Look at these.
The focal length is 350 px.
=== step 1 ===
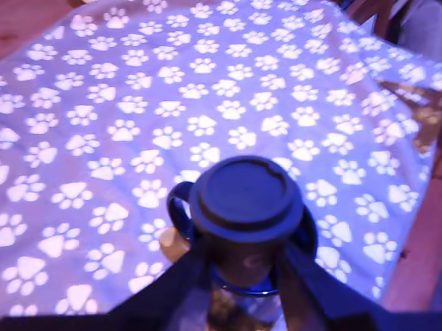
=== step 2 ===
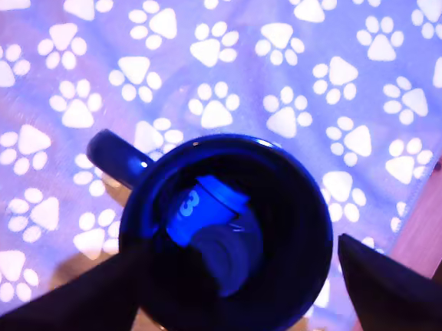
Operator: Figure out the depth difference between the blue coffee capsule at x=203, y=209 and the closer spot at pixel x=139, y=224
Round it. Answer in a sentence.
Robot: The gap is 0.05 m.
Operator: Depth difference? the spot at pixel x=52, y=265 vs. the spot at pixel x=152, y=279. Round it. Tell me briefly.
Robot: 0.08 m, approximately.
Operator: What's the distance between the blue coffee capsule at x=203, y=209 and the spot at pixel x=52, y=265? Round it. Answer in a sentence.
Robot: It's about 0.11 m.
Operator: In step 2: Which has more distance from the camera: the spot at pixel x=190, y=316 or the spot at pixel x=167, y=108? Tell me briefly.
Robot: The spot at pixel x=167, y=108.
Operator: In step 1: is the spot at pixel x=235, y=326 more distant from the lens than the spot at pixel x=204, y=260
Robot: Yep
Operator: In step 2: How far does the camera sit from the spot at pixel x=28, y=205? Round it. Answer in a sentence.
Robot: Its depth is about 0.22 m.
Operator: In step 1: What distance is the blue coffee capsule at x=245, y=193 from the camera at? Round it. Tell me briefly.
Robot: Roughly 0.10 m.
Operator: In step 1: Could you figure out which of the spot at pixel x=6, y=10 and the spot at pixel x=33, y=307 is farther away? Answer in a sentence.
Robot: The more distant is the spot at pixel x=6, y=10.
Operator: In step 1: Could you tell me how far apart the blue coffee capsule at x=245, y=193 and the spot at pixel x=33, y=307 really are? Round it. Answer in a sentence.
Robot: It comes to 0.25 m.
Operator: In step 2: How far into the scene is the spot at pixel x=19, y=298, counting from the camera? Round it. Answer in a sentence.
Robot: The depth is 0.22 m.
